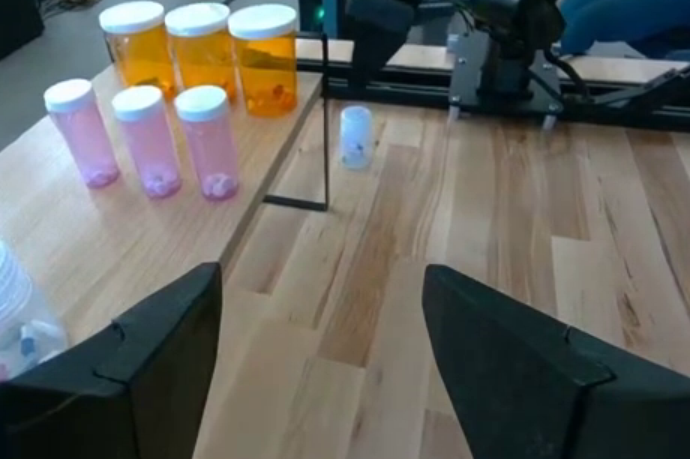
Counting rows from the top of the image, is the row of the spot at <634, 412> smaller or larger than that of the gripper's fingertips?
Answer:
larger
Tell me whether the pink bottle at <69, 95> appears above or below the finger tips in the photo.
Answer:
above
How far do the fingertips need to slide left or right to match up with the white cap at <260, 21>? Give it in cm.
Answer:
left 2.9 centimetres
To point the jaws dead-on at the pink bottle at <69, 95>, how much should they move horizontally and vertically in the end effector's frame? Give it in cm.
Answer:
left 13.2 centimetres; up 2.0 centimetres
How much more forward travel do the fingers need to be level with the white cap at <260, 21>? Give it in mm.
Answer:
241 millimetres
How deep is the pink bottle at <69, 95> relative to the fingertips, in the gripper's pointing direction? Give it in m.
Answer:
0.176 metres
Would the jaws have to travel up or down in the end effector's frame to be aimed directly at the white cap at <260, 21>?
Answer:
up
